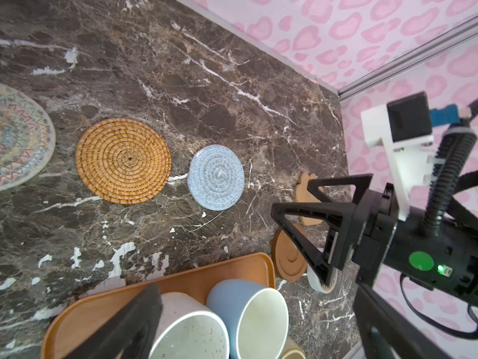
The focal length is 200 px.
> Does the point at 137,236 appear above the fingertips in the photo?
Yes.
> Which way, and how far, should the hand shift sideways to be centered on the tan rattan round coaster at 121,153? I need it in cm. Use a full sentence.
The horizontal offset in the image from the tool tip to the tan rattan round coaster at 121,153 is 17.1 cm to the left.
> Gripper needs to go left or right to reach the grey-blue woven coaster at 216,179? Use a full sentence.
To grasp the grey-blue woven coaster at 216,179, the jaws have to slide left.
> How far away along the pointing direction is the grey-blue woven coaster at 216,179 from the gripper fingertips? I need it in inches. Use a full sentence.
Counting only the direction the gripper points, the grey-blue woven coaster at 216,179 is ahead of the jaw tips by 9.6 in.
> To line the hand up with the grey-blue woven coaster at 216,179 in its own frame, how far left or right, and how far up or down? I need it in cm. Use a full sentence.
To line the gripper up with the grey-blue woven coaster at 216,179 in its own frame, it should move 6.3 cm to the left and 6.4 cm down.
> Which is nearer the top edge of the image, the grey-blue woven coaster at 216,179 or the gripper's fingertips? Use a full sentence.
The grey-blue woven coaster at 216,179 is closer to the top edge than the gripper's fingertips.
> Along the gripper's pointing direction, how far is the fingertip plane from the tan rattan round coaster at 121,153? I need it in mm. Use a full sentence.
Measured along the approach axis, the fingertips are short of the tan rattan round coaster at 121,153 by 190 mm.
